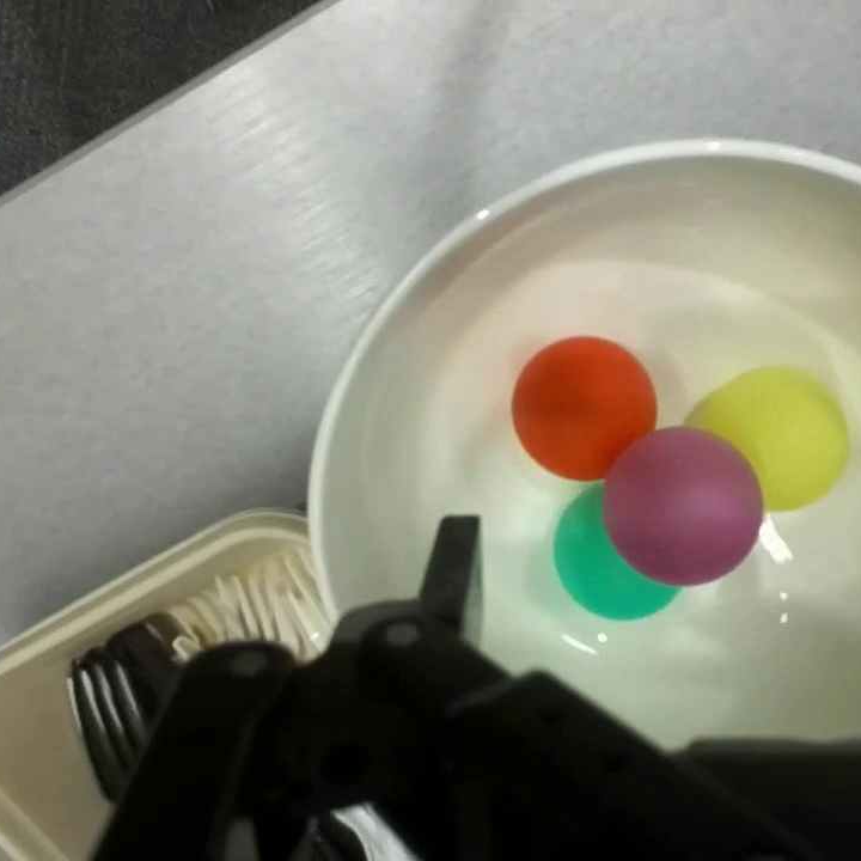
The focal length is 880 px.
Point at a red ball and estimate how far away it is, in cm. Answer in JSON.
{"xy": [585, 398], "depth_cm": 25.0}
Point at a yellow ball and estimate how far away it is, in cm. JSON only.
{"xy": [771, 410], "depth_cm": 25.1}
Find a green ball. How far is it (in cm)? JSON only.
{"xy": [606, 587], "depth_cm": 26.1}
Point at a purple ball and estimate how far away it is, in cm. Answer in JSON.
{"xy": [681, 482], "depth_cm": 22.3}
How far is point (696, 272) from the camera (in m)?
0.245
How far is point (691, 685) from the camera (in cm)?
26.9
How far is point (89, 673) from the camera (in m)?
0.288
